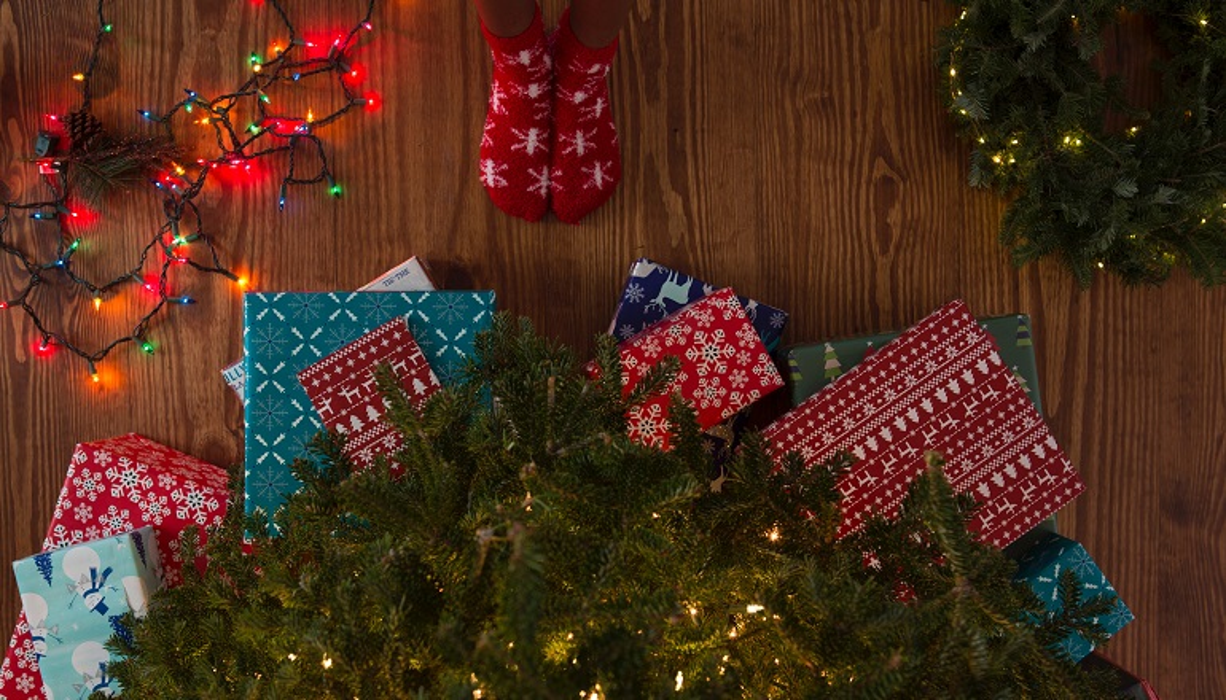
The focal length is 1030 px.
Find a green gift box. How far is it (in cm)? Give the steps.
Location: (855, 349)
Edge pixels: (788, 365), (1034, 349)
Size in pixels = sqrt((1034 - 788)^2 + (365 - 349)^2) = 247 px
Actual size ≈ 28.6 cm
Distance from the camera = focal length * actual size / size in pixels = 1030 * 28.6 / 247 = 119.3 cm
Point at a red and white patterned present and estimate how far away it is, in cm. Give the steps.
Location: (941, 419)
Edge pixels: (808, 400), (1078, 476)
Size in pixels = sqrt((1078 - 808)^2 + (476 - 400)^2) = 280 px
Actual size ≈ 31.7 cm
Distance from the camera = focal length * actual size / size in pixels = 1030 * 31.7 / 280 = 116.6 cm
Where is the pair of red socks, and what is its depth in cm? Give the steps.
Location: (550, 124)
Edge pixels: (538, 8), (559, 218)
Size in pixels = sqrt((559 - 538)^2 + (218 - 8)^2) = 211 px
Actual size ≈ 25.4 cm
Distance from the camera = focal length * actual size / size in pixels = 1030 * 25.4 / 211 = 124.0 cm
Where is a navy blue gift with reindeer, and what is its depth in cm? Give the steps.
Location: (677, 295)
Edge pixels: (621, 293), (787, 320)
Size in pixels = sqrt((787 - 621)^2 + (320 - 293)^2) = 168 px
Actual size ≈ 20.3 cm
Distance from the camera = focal length * actual size / size in pixels = 1030 * 20.3 / 168 = 124.5 cm
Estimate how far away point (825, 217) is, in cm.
132.3
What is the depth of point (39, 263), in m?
1.316
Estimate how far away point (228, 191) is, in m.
1.313
